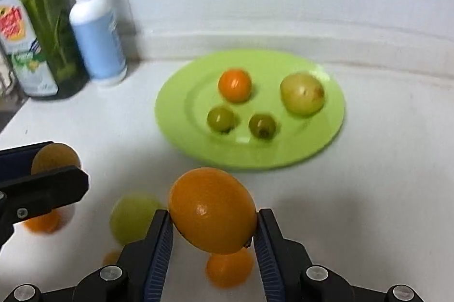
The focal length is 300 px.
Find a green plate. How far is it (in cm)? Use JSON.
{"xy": [188, 96], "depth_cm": 36.7}
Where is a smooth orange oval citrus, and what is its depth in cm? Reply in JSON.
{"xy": [226, 270], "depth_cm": 19.2}
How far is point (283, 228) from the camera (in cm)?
23.8
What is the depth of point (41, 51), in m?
0.352
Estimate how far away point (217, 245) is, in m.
0.107
